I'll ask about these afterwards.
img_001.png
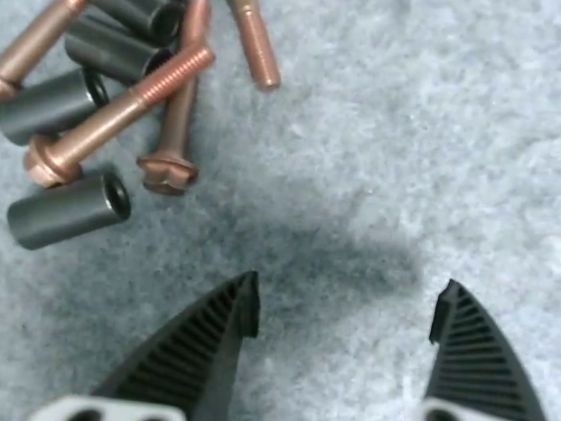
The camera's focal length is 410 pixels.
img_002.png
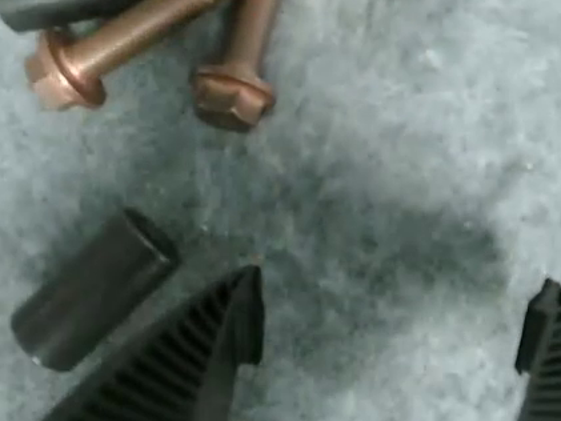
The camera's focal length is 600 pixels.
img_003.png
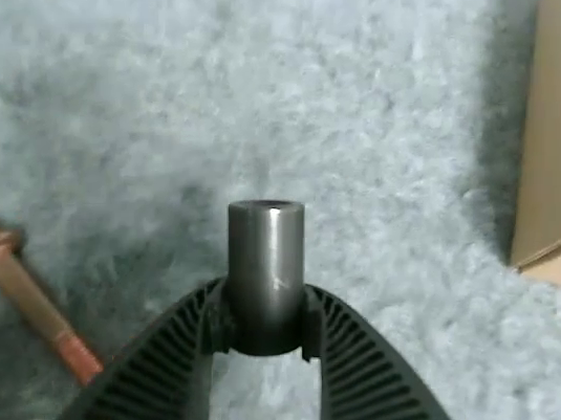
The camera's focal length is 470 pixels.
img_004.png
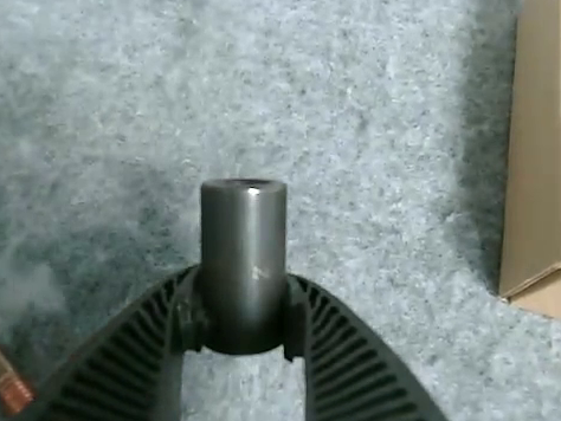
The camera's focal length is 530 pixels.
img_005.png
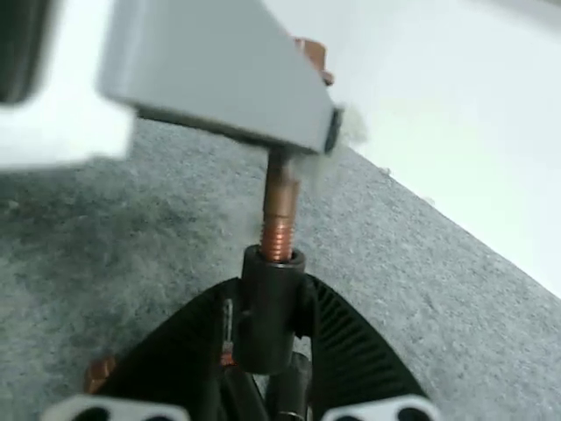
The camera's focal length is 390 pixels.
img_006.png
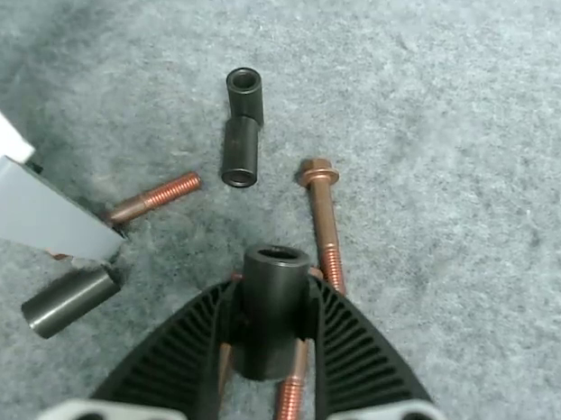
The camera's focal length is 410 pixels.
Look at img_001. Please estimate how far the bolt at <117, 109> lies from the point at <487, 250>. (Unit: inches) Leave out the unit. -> 5.1
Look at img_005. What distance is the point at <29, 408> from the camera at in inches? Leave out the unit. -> 6.0
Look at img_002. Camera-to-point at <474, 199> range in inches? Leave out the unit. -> 5.2
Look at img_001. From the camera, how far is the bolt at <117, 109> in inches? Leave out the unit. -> 5.3
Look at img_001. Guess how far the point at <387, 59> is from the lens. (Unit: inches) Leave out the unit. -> 5.7
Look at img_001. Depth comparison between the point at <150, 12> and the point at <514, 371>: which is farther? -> point at <150, 12>
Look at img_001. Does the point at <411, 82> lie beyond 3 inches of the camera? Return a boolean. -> True
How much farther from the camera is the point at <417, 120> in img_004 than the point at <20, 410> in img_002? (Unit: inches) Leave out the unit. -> 3.1
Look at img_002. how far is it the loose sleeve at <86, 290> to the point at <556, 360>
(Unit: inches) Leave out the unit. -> 3.6
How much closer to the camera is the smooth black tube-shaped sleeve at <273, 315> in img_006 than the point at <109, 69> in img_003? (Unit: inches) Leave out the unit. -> 3.1
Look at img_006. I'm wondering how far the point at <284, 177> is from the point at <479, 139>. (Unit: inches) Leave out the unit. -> 4.5
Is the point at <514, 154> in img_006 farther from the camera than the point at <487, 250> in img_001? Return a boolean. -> True
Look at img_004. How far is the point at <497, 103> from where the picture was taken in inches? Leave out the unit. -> 9.0
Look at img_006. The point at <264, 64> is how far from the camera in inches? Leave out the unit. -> 9.9
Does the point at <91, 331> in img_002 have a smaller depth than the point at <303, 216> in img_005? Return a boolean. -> True
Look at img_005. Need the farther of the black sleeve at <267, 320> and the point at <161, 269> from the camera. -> point at <161, 269>
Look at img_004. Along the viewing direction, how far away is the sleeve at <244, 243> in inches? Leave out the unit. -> 4.1
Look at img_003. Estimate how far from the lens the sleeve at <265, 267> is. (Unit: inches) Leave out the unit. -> 4.4
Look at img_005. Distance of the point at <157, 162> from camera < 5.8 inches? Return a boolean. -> False
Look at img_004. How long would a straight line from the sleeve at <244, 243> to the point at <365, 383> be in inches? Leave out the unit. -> 1.3
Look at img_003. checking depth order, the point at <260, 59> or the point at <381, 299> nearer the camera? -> point at <381, 299>
